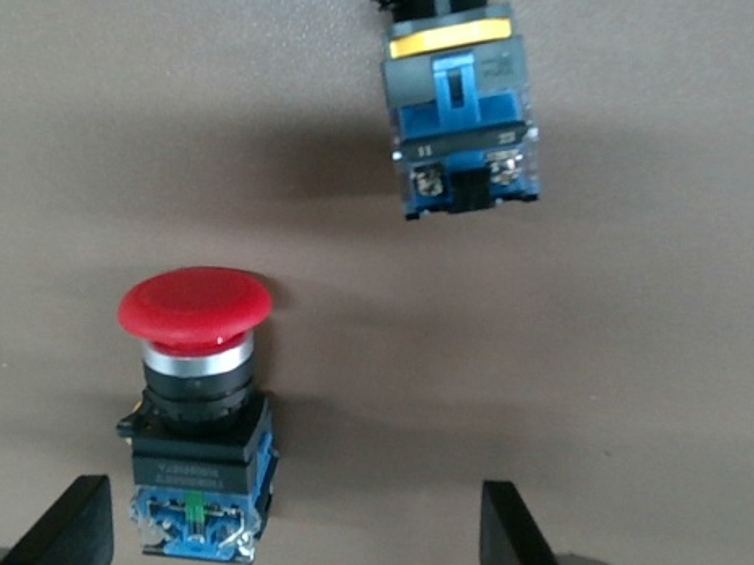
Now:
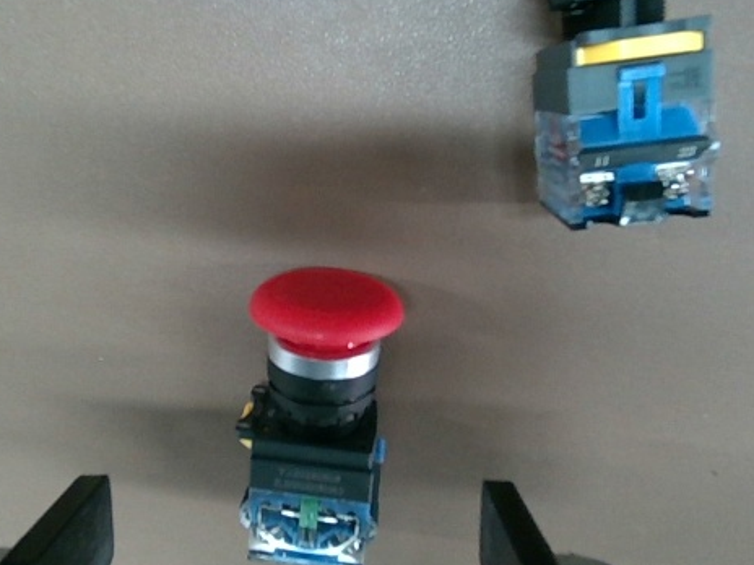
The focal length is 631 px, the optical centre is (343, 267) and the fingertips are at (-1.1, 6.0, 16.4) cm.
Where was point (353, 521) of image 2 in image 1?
[238, 514]
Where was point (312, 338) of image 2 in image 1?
[175, 337]
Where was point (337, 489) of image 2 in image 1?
[216, 483]
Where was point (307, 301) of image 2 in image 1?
[170, 301]
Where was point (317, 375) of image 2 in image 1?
[185, 373]
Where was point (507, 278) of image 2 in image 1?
[379, 269]
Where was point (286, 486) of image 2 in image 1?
[167, 482]
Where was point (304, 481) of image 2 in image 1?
[184, 476]
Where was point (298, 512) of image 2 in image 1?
[184, 506]
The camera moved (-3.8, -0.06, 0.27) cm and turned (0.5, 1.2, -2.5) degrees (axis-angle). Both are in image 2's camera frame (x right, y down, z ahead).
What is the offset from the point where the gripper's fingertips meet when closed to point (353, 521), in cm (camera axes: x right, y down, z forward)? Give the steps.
Same point in image 1: (238, 514)
Lens distortion: small
Corrected for the turn = (238, 514) rotated by (-0.5, -1.2, 2.5) degrees = (213, 516)
Disparity in x = 213 - 353 = -140 px
Pixels from centre = 213 - 343 = -130 px
Depth = (focal length * move right - pixels from centre * move ahead) / disparity = (631 * (-3.8) - (-130) * 0.27) / (-140) = (-2397.8 - (-35.1)) / (-140) = -2362.7 / (-140) = 16.9 cm
Right of the camera = (x - centre x) * depth / focal length = (353 - 343) * 16.9 / 631 = 0.3 cm
Down from the camera = (y - centre y) * depth / focal length = (521 - 267) * 16.9 / 631 = 6.8 cm
Offset = (right, down, depth) - fingertips = (0.3, 6.8, 16.9) - (-1.1, 6.0, 16.4) = (1.4, 0.8, 0.5) cm
Would the fingertips close on that exact spot? yes
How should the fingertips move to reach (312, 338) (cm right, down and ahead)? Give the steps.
Same point in image 1: (175, 337)
Lens distortion: small
Corrected for the turn = (175, 337) rotated by (-0.5, -1.2, 2.5) degrees = (158, 335)
Disparity in x = 158 - 312 = -154 px
Pixels from centre = 158 - 343 = -185 px
Depth = (focal length * move right - pixels from centre * move ahead) / disparity = (631 * (-3.8) - (-185) * 0.27) / (-154) = (-2397.8 - (-49.95)) / (-154) = -2347.85 / (-154) = 15.2 cm
Right of the camera = (x - centre x) * depth / focal length = (312 - 343) * 15.2 / 631 = -0.7 cm
Down from the camera = (y - centre y) * depth / focal length = (338 - 267) * 15.2 / 631 = 1.7 cm
Offset = (right, down, depth) - fingertips = (-0.7, 1.7, 15.2) - (-1.1, 6.0, 16.4) = (0.4, -4.3, -1.2) cm
Would the fingertips close on that exact spot? no
